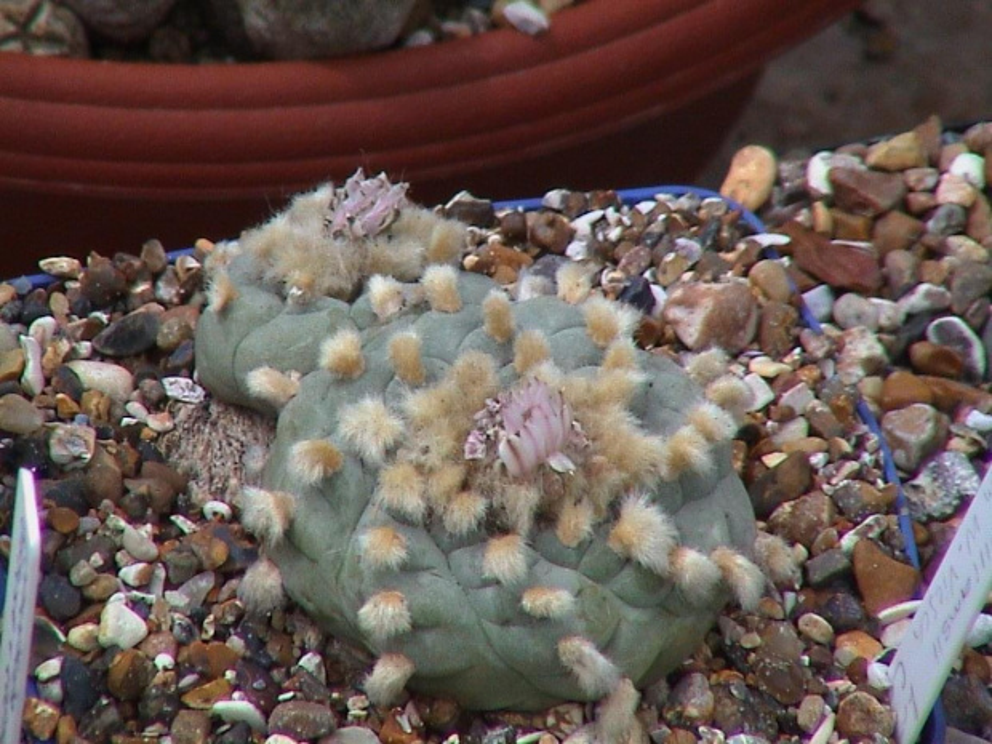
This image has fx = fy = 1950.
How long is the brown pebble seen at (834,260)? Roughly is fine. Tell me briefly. It measures roughly 2 centimetres.
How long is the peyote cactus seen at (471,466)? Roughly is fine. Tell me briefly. It measures roughly 9 centimetres.
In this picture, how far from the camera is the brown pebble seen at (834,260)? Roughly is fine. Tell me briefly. 39 centimetres.
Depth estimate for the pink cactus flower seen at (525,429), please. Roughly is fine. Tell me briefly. 29 centimetres or so.
